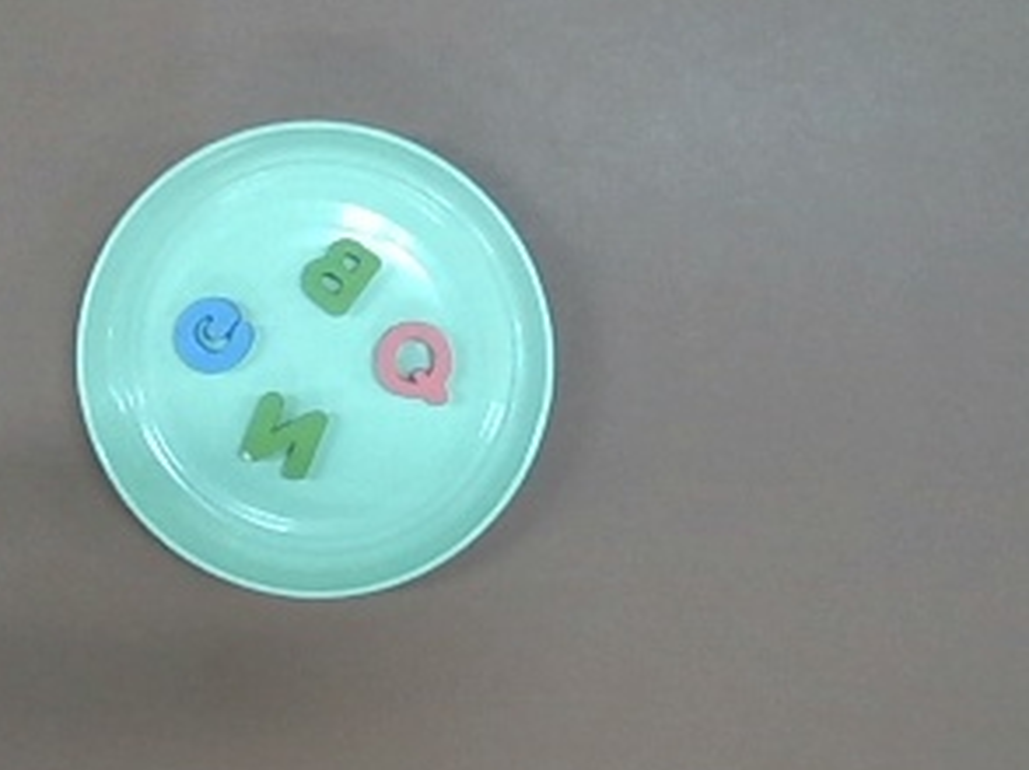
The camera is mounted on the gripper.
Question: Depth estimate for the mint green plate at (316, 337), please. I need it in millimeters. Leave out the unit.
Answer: 583

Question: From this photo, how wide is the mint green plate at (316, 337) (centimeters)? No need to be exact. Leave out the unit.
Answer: 20

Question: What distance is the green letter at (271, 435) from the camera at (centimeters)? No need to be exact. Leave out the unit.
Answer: 59

